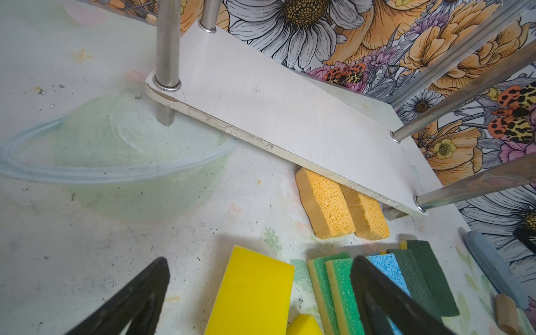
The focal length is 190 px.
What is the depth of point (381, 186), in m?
0.32
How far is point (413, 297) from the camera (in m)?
0.29
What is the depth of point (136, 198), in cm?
21.6
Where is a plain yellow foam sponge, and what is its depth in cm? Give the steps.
Pixel: (250, 310)
Endpoints: (219, 289), (288, 312)
Span in pixels = √((288 - 219)² + (312 - 289)²) = 73 px
Actual span ≈ 7.4 cm
Depth = focal length · actual span / span in pixels = 190 · 7.4 / 73 = 19.3 cm
